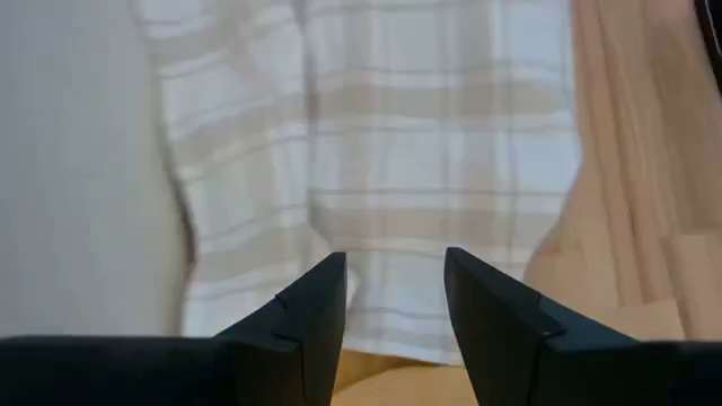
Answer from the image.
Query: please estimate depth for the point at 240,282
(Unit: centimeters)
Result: Roughly 25.0 cm.
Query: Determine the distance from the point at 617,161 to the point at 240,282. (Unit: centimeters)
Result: Around 25.7 cm, point to point.
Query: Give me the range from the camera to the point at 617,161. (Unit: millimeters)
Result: Approximately 226 mm.
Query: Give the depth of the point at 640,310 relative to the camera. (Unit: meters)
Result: Its depth is about 0.219 m.
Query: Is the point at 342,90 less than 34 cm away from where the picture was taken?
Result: yes
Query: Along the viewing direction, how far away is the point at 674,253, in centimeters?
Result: About 21.9 cm from the camera.
